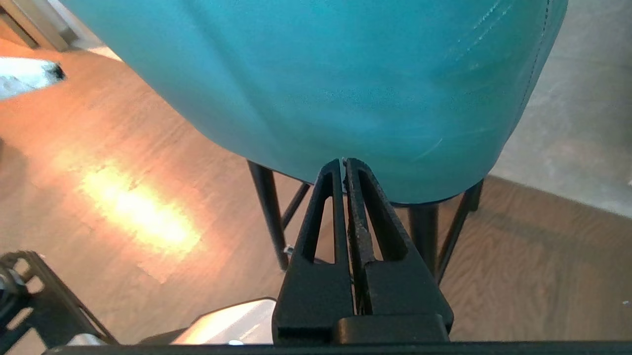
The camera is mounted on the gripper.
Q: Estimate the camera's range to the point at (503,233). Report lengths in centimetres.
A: 80.5
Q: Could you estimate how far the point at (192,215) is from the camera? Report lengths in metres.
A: 1.044
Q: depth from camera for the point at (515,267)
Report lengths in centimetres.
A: 75.1
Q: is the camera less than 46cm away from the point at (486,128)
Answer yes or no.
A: yes
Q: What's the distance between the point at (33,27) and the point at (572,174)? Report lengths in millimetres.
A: 2925
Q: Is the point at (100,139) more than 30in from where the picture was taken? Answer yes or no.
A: yes
